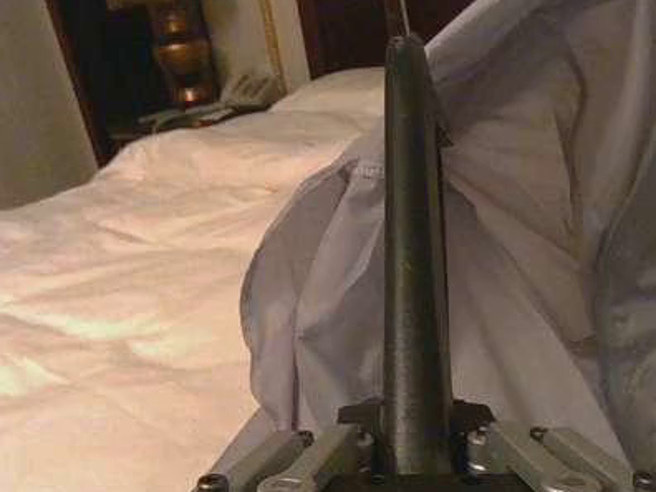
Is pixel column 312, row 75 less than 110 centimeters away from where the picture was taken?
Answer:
No
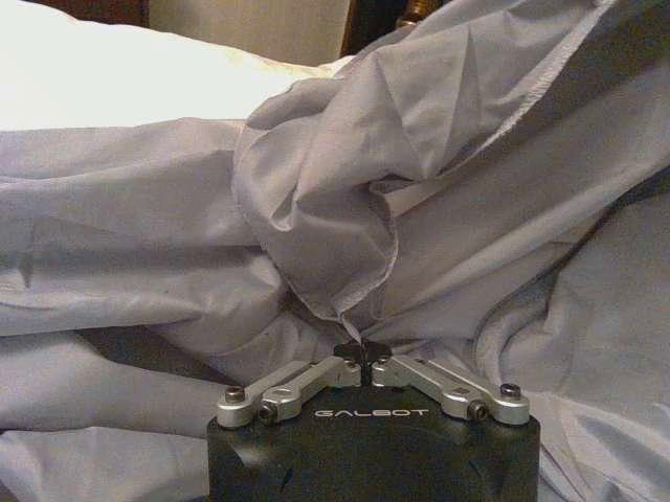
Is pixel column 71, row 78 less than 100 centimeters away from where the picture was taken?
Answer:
Yes
